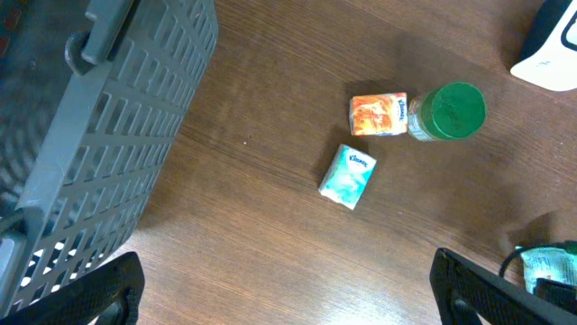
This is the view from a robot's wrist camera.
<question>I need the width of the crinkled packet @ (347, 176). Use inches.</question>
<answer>~2.1 inches</answer>
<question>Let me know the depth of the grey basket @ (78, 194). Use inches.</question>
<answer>~8.0 inches</answer>
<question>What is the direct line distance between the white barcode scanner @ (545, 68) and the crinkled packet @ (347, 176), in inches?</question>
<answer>~11.8 inches</answer>
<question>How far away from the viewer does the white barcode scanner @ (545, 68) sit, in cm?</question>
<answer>~38.4 centimetres</answer>
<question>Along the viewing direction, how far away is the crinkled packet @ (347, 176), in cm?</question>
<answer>~39.0 centimetres</answer>
